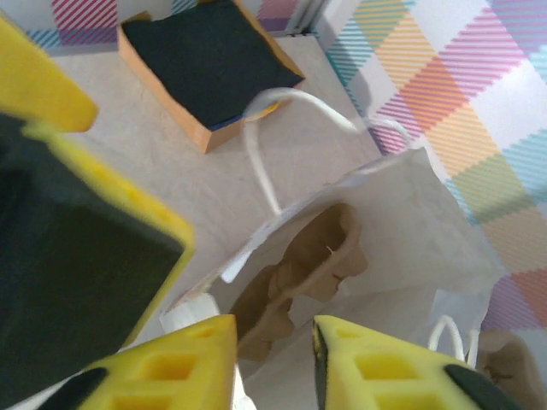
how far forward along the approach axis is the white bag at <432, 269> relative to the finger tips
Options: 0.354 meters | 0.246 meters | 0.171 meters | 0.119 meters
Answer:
0.171 meters
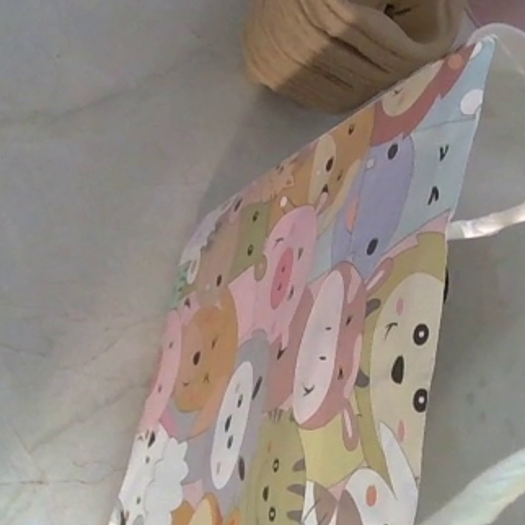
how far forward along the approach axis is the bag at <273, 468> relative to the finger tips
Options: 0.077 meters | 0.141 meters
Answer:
0.077 meters
